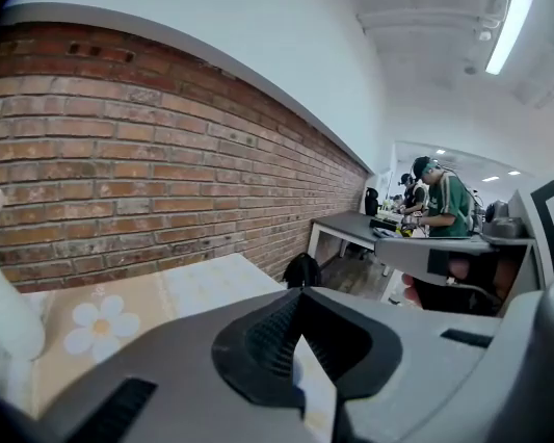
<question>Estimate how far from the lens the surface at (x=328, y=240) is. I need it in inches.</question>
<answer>71.5 in, roughly.</answer>
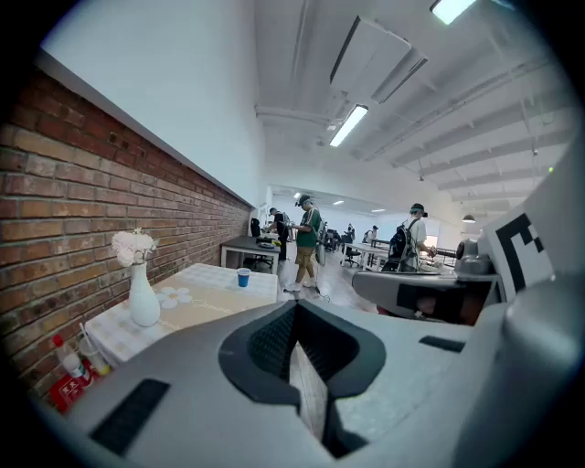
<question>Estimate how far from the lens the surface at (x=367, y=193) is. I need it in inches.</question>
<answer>152.2 in, roughly.</answer>
